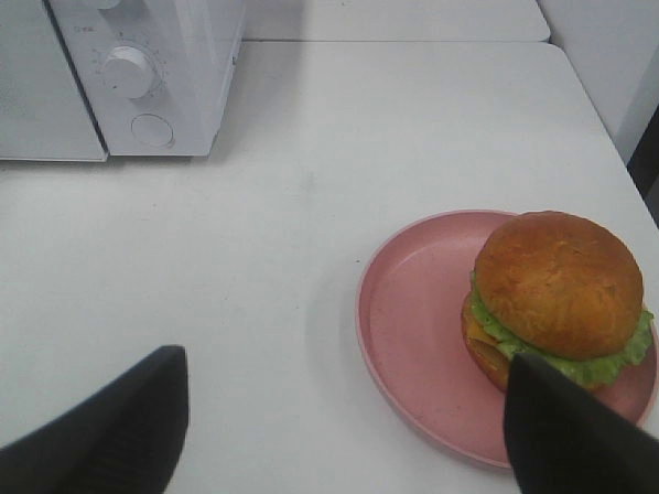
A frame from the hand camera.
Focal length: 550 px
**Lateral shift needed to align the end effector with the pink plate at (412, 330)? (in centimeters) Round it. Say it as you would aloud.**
right five centimetres

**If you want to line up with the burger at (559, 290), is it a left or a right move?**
right

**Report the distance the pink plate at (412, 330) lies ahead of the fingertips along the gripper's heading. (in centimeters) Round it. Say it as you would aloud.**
twenty-five centimetres

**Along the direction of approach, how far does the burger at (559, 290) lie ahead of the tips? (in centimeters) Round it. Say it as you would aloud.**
nineteen centimetres

